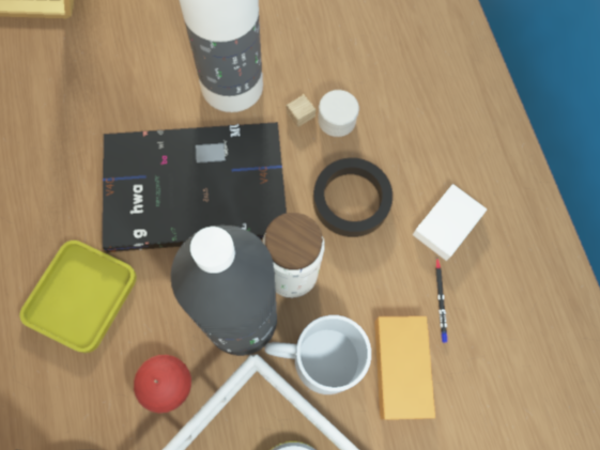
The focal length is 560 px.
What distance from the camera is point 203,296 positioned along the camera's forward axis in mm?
442

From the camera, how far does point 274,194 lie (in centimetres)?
73.3

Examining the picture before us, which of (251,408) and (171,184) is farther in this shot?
(171,184)

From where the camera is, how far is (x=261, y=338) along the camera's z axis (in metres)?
0.61

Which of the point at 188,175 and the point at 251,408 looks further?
the point at 188,175

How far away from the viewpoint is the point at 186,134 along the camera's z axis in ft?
2.48

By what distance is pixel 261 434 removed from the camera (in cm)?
65.5

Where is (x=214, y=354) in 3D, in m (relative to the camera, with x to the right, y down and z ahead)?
(-0.104, 0.158, 0.684)

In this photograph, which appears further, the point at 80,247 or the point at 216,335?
the point at 80,247

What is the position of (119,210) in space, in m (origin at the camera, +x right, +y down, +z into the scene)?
(-0.230, -0.019, 0.719)

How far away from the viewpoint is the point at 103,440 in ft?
2.13

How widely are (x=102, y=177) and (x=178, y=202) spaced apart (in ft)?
0.38

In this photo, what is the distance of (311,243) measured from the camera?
58.5cm

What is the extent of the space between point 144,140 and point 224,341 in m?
0.32

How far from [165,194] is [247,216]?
0.362ft

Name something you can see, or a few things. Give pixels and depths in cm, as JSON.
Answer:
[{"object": "block", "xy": [301, 110], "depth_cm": 77.4}, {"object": "mug", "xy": [328, 354], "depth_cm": 68.4}, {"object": "pen", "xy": [441, 303], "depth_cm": 70.6}]

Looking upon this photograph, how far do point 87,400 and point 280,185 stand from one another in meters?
0.35

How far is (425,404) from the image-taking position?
642 millimetres
